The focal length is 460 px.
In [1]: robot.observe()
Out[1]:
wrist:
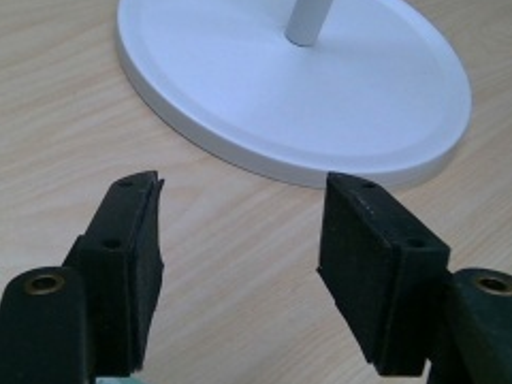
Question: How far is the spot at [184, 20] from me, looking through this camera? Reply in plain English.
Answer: In this image, the depth of the spot at [184, 20] is roughly 25.9 centimetres.

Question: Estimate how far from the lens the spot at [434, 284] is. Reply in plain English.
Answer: In camera coordinates, the spot at [434, 284] has a depth of 8.2 centimetres.

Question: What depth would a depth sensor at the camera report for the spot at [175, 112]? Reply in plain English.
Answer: Along the camera's viewing axis, the spot at [175, 112] is 21.4 centimetres out.

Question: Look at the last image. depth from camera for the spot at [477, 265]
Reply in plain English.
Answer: The depth at the spot at [477, 265] is 21.8 centimetres.

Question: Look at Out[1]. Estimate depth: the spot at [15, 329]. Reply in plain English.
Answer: The depth of the spot at [15, 329] is 6.0 centimetres.

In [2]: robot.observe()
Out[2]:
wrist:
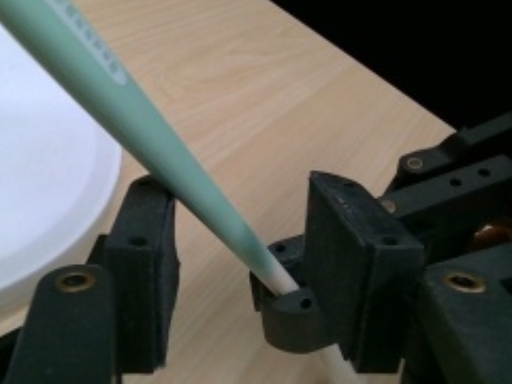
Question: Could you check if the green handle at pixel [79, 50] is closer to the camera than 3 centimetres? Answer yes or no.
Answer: No

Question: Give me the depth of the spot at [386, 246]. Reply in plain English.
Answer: The camera is separated from the spot at [386, 246] by 8.1 centimetres.

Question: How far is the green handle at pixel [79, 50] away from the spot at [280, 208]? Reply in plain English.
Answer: The 3D distance between the green handle at pixel [79, 50] and the spot at [280, 208] comes to 21.8 centimetres.

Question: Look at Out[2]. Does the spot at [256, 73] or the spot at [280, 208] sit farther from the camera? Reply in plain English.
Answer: In terms of distance to the camera, between the spot at [256, 73] and the spot at [280, 208] the larger belongs to the spot at [256, 73].

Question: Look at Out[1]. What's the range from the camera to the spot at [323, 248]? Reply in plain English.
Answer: The distance from the camera to the spot at [323, 248] is 12.0 centimetres.

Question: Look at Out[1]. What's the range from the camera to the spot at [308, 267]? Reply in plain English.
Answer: Looking through the camera, the spot at [308, 267] is about 19.3 centimetres away.

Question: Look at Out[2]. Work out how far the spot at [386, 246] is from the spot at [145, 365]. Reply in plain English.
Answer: A string stretched from the spot at [386, 246] to the spot at [145, 365] would measure 4.5 centimetres.

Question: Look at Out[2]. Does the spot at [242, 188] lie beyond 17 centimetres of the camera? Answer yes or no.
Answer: Yes

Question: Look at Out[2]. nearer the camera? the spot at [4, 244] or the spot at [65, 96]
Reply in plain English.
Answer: Between the spot at [4, 244] and the spot at [65, 96], the one closer to the camera is the spot at [4, 244].

